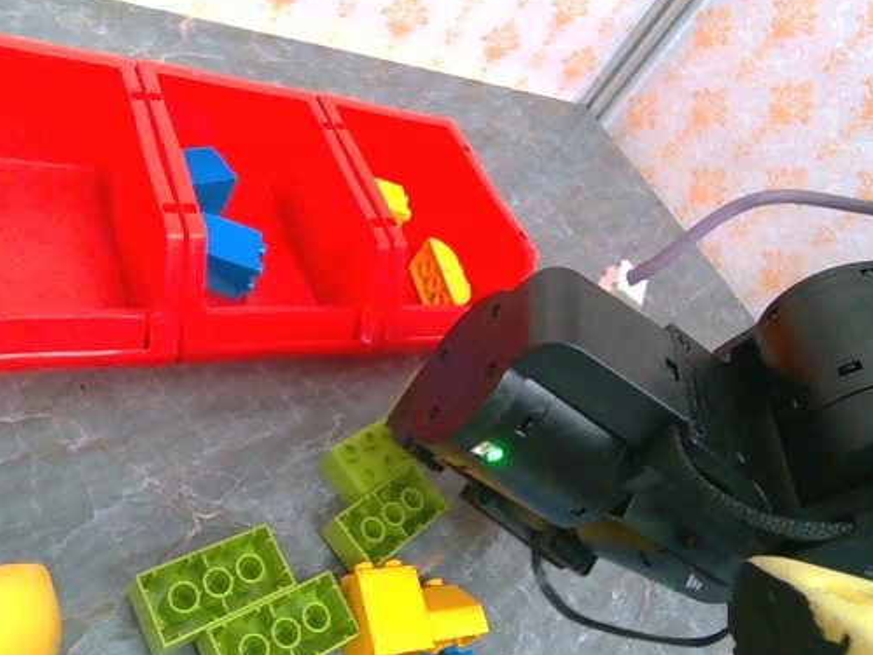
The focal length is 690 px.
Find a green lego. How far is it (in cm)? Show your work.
Location: (184, 594)
Edge pixels: (139, 620), (278, 550)
Span in pixels = sqrt((278 - 139)^2 + (620 - 550)^2) = 156 px
Real span: about 6.6 cm
Distance = focal length * real span / span in pixels = 690 * 6.6 / 156 = 29.2 cm
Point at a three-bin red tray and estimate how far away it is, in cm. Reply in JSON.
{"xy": [44, 230], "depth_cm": 39.1}
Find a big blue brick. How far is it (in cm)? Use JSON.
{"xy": [235, 247], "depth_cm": 40.3}
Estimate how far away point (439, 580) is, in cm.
35.8
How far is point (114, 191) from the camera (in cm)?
39.5
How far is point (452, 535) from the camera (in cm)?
39.3
